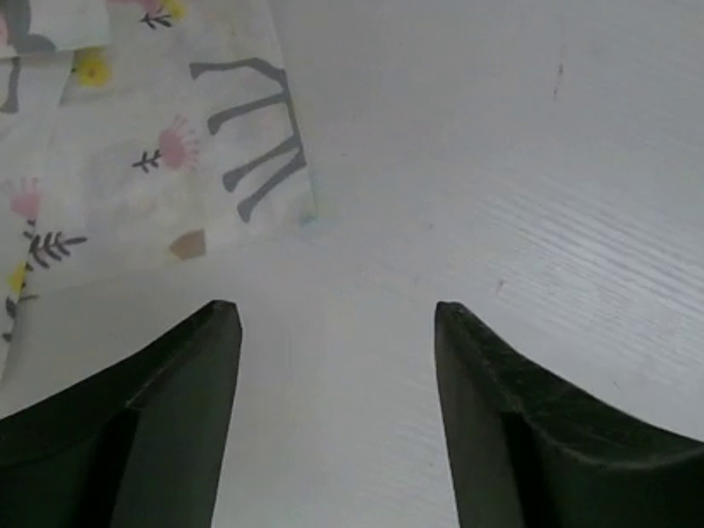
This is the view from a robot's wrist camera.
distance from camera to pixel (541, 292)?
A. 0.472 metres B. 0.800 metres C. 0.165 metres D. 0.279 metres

D

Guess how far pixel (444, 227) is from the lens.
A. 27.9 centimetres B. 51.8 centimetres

A

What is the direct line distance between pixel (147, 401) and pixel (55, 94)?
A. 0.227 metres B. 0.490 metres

A

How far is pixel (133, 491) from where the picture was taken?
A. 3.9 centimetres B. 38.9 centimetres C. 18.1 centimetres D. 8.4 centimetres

D

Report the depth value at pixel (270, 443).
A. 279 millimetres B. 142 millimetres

A

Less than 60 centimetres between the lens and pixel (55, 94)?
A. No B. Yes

B

